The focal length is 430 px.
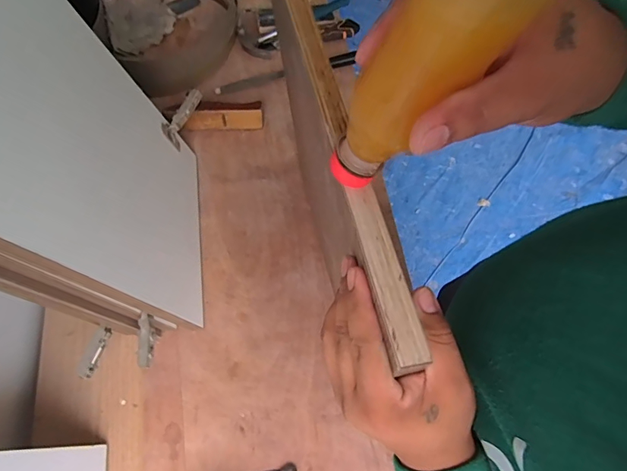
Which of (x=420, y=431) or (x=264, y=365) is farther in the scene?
(x=264, y=365)

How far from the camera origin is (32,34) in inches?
19.05

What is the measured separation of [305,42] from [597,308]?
0.258m

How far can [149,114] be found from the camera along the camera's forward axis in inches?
26.64

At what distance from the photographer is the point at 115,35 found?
3.101 ft

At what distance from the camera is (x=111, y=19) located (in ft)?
3.074

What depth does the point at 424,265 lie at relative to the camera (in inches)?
56.37

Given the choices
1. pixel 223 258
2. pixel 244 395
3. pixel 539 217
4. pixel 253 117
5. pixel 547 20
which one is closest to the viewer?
pixel 547 20

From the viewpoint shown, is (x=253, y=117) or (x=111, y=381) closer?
(x=111, y=381)

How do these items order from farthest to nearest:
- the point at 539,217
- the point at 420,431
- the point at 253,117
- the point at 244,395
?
the point at 539,217, the point at 253,117, the point at 244,395, the point at 420,431

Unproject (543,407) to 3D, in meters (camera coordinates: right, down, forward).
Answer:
(0.129, 0.097, 0.244)

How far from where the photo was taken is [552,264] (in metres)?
0.291

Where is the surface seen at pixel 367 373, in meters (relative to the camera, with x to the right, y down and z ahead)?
(0.031, 0.081, 0.248)

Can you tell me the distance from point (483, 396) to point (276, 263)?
0.486 m

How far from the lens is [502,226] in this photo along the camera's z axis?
5.063 feet

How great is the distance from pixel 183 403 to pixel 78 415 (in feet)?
0.530

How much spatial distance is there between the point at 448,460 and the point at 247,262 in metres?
0.516

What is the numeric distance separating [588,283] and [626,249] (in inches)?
1.02

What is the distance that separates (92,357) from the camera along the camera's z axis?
1.831 feet

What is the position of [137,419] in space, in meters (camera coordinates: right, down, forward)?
(-0.265, 0.276, 0.615)

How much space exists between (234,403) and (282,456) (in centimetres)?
10.3

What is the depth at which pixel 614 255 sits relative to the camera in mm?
244

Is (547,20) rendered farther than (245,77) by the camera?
No
